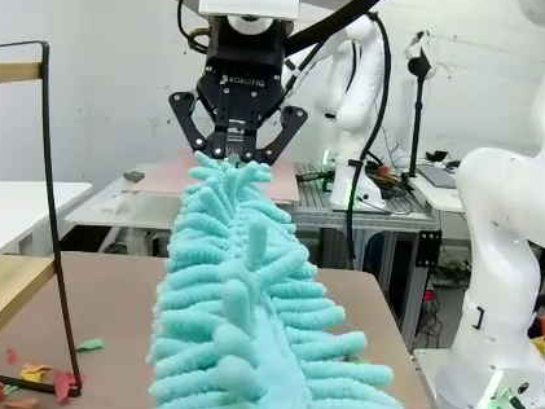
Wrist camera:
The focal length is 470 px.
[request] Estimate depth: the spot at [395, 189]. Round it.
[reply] ~2.1 metres.
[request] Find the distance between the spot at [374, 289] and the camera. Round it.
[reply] ~0.8 metres.
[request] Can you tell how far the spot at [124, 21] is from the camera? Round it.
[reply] ~3.0 metres.
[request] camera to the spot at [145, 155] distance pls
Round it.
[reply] ~3.3 metres.
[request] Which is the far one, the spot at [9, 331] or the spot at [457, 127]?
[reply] The spot at [457, 127].
